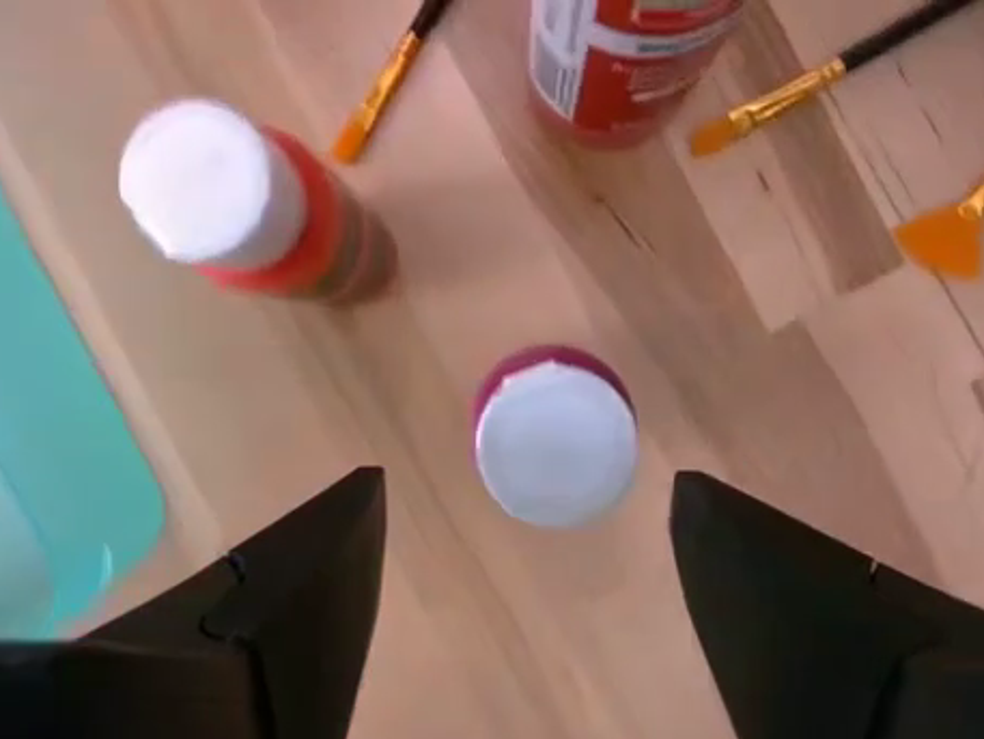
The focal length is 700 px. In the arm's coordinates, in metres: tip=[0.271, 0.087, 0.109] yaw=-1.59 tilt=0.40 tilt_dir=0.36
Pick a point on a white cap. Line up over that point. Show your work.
White cap: at (556, 438)
Spot straight below the gripper: (538, 510)
Error right in the image ≈ 0.004 m
Error up in the image ≈ 0.012 m
Image right, in the arm's axes = (cos(yaw), sin(yaw)) = (cos(-1.59), sin(-1.59)) = (-0.019, -1.000)
Image up, in the arm's axes = (-sin(yaw), cos(yaw)) = (1.000, -0.019)
Move = error right · image right + error up · image up = 0.004 · (-0.019, -1.000) + 0.012 · (1.000, -0.019) = (0.012, -0.004) m
Goal = tip + move = (0.271, 0.087) + (0.012, -0.004) = (0.283, 0.083) m
Length of the move = √(0.012² + (-0.004)²) = 0.013 m
Already lined up (within 0.02 m)? 0.013 < 0.02, so yes
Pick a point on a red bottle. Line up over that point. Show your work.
Red bottle: at (244, 199)
Spot straight below the gripper: (538, 510)
Error right in the image ≈ -0.048 m
Error up in the image ≈ 0.052 m
Image right, in the arm's axes = (cos(yaw), sin(yaw)) = (cos(-1.59), sin(-1.59)) = (-0.019, -1.000)
Image up, in the arm's axes = (-sin(yaw), cos(yaw)) = (1.000, -0.019)
Move = error right · image right + error up · image up = -0.048 · (-0.019, -1.000) + 0.052 · (1.000, -0.019) = (0.053, 0.047) m
Goal = tip + move = (0.271, 0.087) + (0.053, 0.047) = (0.324, 0.134) m
Length of the move = √(0.053² + 0.047²) = 0.071 m
Already lined up (within 0.02 m)? 0.071 ≥ 0.02, so no
